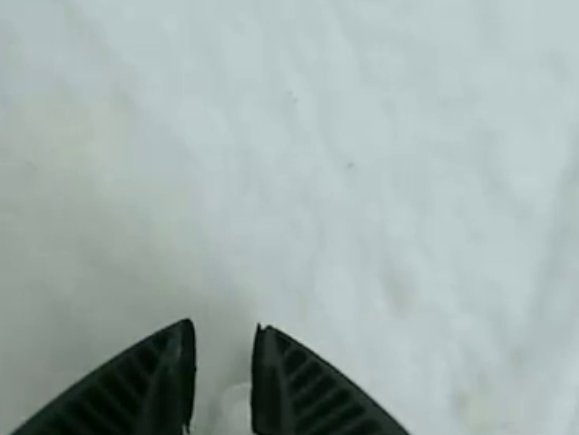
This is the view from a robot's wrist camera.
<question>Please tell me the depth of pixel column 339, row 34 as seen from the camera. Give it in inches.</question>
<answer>Approximately 4.8 inches</answer>
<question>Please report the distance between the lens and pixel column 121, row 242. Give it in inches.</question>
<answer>Approximately 5.1 inches</answer>
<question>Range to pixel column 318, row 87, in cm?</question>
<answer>Approximately 12.3 centimetres</answer>
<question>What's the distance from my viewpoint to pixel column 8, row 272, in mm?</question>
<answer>Approximately 133 millimetres</answer>
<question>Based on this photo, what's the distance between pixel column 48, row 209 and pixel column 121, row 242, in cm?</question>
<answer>Approximately 1.5 centimetres</answer>
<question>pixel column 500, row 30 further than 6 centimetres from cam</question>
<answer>Yes</answer>
